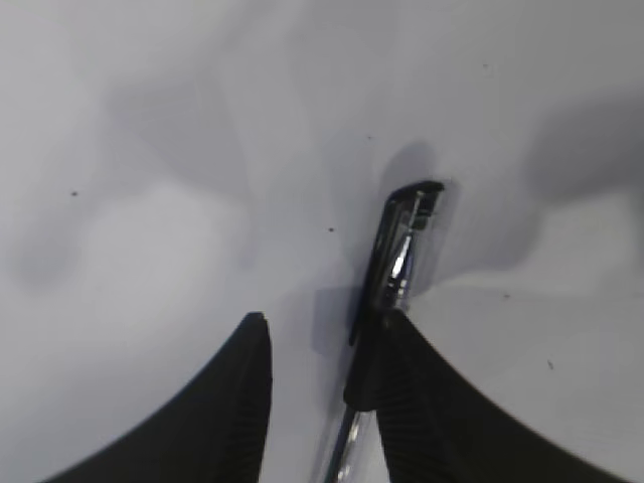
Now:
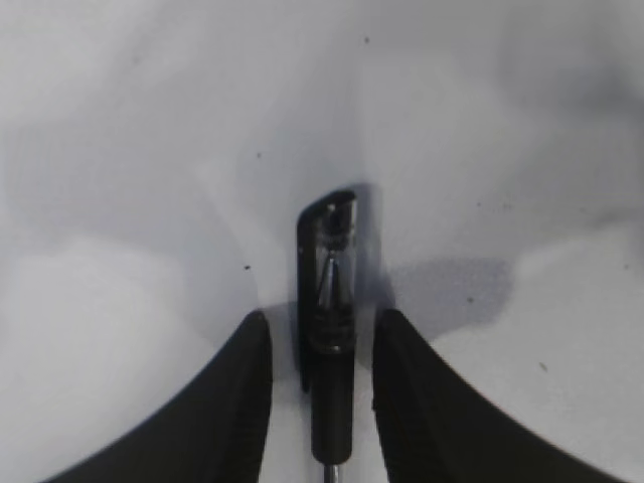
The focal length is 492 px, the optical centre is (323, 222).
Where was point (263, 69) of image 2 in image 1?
[392, 69]
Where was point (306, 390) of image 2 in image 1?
[351, 344]
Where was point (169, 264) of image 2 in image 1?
[268, 211]
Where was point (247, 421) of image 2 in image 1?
on the gripper
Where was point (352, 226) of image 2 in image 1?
[434, 212]
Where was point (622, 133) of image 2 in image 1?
out of view
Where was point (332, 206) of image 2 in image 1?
[421, 193]
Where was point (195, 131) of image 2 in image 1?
[323, 106]
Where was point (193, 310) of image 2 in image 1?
[276, 255]
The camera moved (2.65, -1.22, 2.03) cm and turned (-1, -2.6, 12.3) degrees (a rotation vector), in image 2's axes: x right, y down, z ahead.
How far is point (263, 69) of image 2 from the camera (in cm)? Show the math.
In image 1: (392, 69)
Lens distortion: small
Without the rotation = (392, 69) rotated by (1, 2.6, -12.3) degrees = (380, 45)
Disparity in x = 380 - 263 = 117 px
Pixels from centre = 380 - 323 = 57 px
Depth = (focal length * move right - pixels from centre * move ahead) / disparity = (492 * 2.65 - 57 * 2.03) / 117 = (1303.8 - 115.71) / 117 = 1188.09 / 117 = 10.2 cm
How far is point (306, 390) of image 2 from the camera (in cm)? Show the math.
In image 1: (351, 344)
Lens distortion: small
Without the rotation = (351, 344) rotated by (1, 2.6, -12.3) degrees = (398, 324)
Disparity in x = 398 - 306 = 92 px
Pixels from centre = 398 - 323 = 75 px
Depth = (focal length * move right - pixels from centre * move ahead) / disparity = (492 * 2.65 - 75 * 2.03) / 92 = (1303.8 - 152.25) / 92 = 1151.55 / 92 = 12.5 cm
